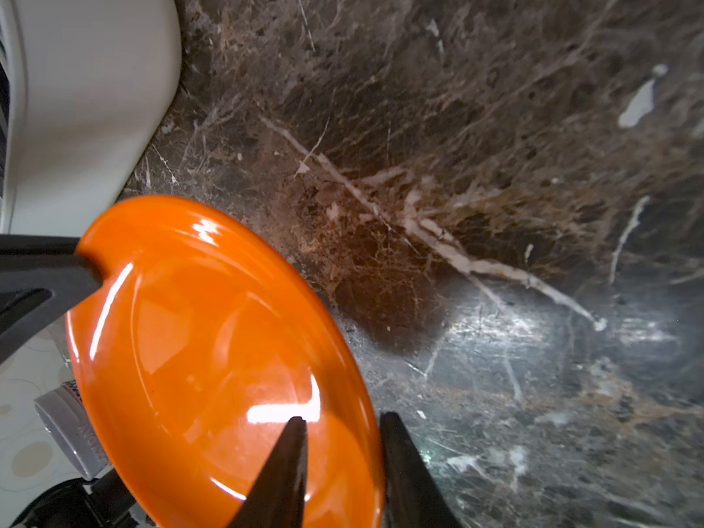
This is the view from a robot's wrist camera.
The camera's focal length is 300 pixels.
What's the depth of the surface at (593, 506) in this frame?
132 mm
Compute the depth of the surface at (51, 412) in camera coordinates.
324 mm
what's the gap in depth from the surface at (500, 125) to the surface at (146, 371)
35 mm
Depth of the surface at (107, 361) minus depth of the surface at (526, 161)?
32 mm
